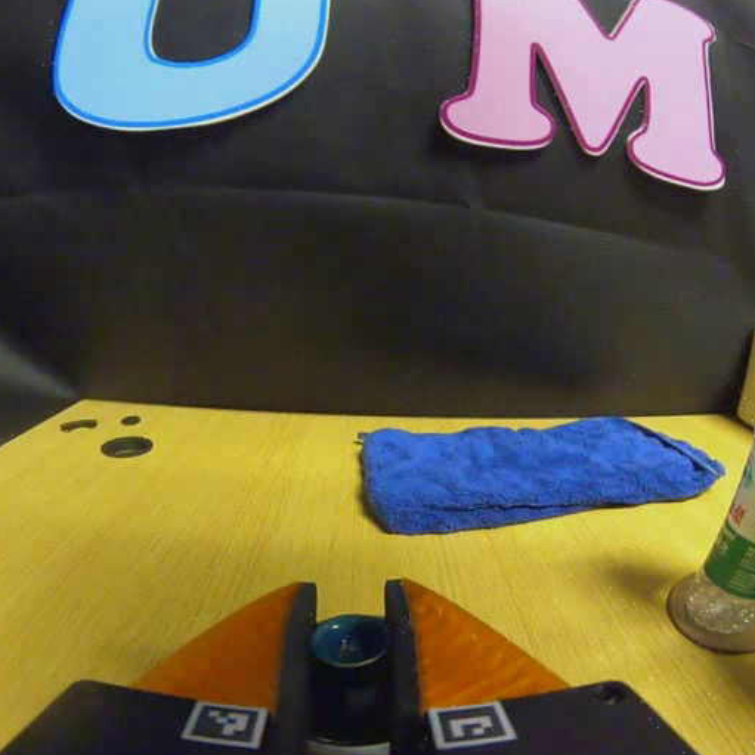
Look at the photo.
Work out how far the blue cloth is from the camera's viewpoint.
36.9 centimeters
